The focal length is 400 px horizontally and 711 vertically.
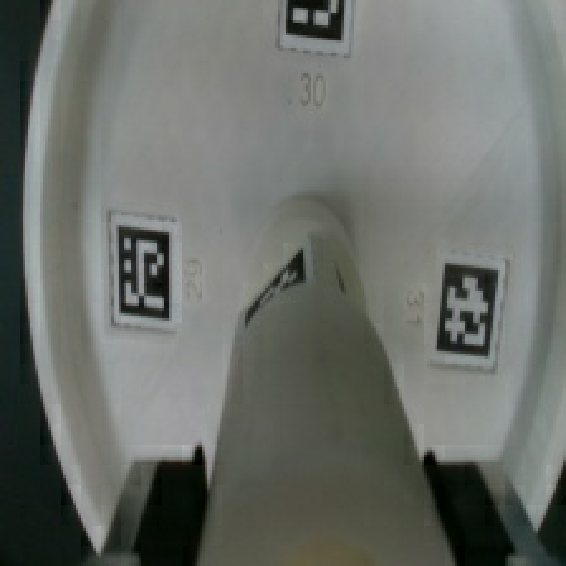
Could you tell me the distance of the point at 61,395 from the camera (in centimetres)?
15.7

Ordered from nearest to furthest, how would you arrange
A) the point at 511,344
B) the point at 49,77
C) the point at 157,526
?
1. the point at 157,526
2. the point at 49,77
3. the point at 511,344

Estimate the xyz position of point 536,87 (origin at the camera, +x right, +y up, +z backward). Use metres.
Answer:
(0.089, 0.038, -0.142)

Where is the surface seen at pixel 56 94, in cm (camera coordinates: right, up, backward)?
(-8.0, 3.6, -13.9)

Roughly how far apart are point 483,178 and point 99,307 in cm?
15.1

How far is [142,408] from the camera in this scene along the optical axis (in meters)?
0.168

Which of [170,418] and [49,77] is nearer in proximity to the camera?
[49,77]

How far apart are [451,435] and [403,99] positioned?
79 mm

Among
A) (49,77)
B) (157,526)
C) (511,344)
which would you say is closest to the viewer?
(157,526)

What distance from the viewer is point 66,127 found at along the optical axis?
146 mm

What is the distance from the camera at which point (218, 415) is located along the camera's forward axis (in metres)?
0.167

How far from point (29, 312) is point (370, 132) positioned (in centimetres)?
13.3

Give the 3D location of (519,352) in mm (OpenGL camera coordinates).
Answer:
(91, -16, -157)

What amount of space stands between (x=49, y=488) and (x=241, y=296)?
0.103m

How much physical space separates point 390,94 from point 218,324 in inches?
3.26

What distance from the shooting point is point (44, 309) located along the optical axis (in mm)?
150

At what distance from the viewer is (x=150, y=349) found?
164 millimetres

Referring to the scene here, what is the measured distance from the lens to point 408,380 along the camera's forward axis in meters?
0.161

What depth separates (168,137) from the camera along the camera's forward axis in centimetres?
15.1

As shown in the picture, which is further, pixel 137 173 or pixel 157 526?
pixel 137 173

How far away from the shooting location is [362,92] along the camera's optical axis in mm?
146

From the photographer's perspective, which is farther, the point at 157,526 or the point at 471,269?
the point at 471,269

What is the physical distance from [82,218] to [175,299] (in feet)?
0.129
